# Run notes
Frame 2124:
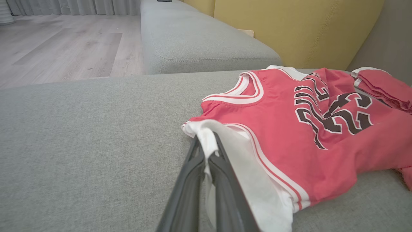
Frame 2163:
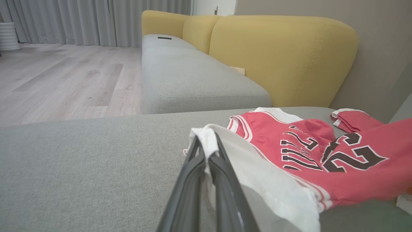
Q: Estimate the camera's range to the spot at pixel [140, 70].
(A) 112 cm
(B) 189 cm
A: B
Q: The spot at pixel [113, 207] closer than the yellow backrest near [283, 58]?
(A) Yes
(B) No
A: A
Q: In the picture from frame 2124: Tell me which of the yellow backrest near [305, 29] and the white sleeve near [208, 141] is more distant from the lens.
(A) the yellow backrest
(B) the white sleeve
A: A
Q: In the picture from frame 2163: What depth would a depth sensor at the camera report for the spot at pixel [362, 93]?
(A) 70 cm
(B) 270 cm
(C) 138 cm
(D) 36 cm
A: A
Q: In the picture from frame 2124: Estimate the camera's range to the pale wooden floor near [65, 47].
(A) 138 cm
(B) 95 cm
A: A
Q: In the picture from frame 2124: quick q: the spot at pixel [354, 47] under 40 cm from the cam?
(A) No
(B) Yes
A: A
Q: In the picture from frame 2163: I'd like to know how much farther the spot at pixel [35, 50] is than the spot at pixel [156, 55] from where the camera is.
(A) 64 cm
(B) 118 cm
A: B
